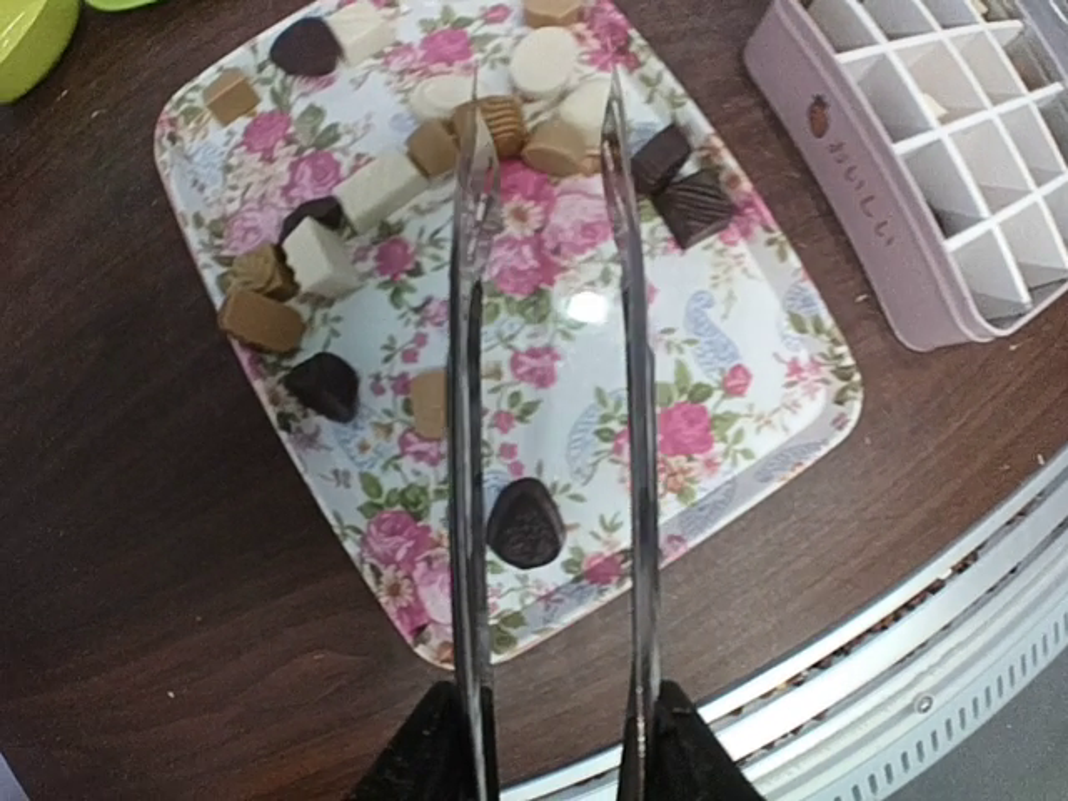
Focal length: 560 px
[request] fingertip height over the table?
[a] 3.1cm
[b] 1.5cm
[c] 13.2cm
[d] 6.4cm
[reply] c
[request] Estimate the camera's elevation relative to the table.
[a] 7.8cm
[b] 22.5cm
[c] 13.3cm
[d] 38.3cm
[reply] b
